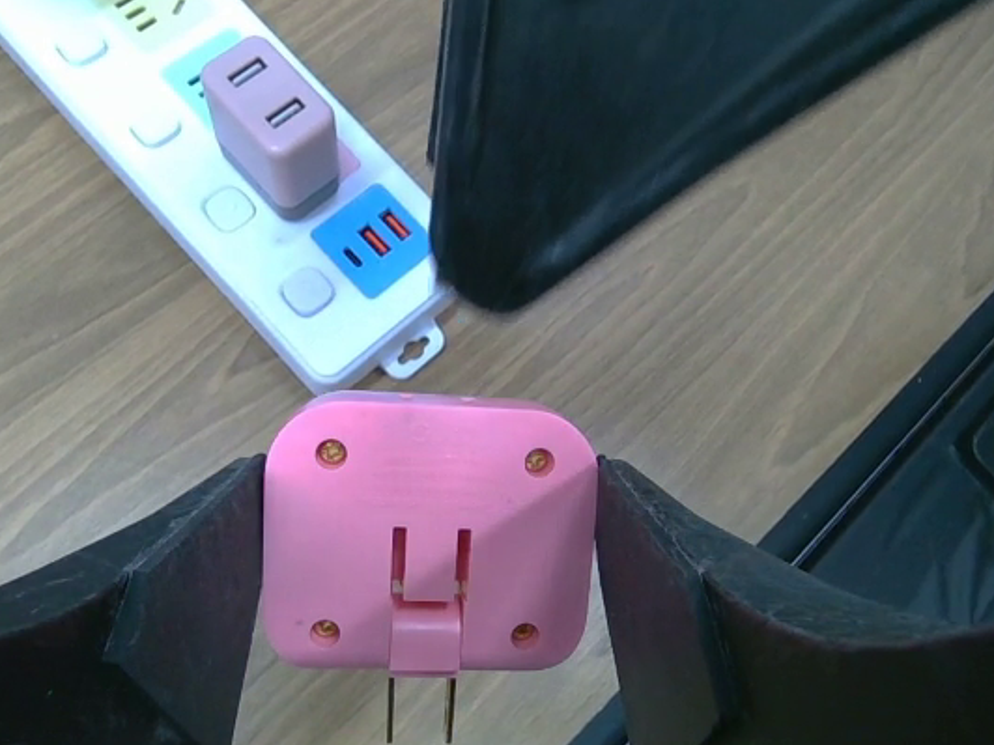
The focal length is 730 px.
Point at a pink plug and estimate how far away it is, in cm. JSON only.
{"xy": [430, 518], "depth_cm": 14.0}
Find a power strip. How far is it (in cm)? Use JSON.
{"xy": [118, 51], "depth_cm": 26.4}
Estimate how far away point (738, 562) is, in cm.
9.0
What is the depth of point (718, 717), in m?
0.075
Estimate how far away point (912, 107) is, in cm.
35.7
